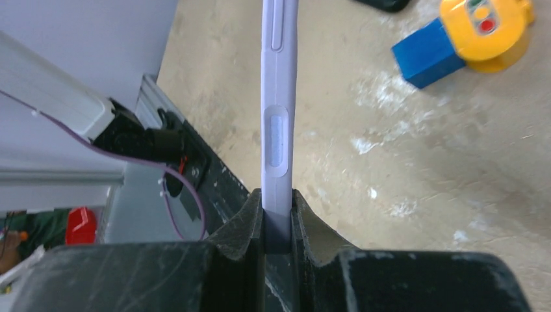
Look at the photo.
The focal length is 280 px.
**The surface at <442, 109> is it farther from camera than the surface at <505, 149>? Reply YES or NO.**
YES

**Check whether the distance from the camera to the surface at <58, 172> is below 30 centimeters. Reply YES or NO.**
NO

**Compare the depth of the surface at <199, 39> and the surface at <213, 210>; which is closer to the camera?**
The surface at <213, 210>

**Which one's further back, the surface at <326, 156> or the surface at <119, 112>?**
The surface at <119, 112>

